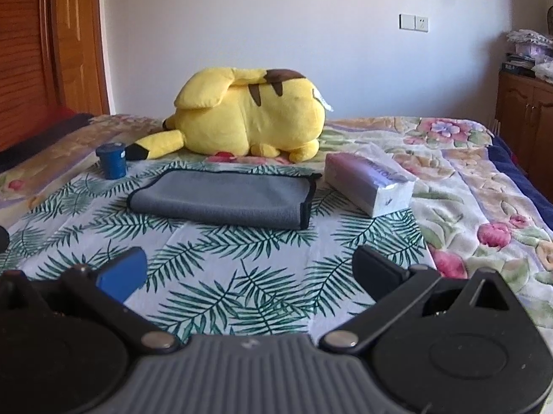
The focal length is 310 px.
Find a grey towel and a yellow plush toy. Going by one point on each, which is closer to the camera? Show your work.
Grey towel: pixel (234, 198), depth ≈ 51.0 cm
Yellow plush toy: pixel (236, 111), depth ≈ 74.8 cm
Compare the depths: 51.0 < 74.8
Answer: grey towel
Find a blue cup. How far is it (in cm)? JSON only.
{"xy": [110, 152], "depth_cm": 59.8}
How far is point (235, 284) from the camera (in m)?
0.345
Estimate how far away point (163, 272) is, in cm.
36.2
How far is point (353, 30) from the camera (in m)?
1.498
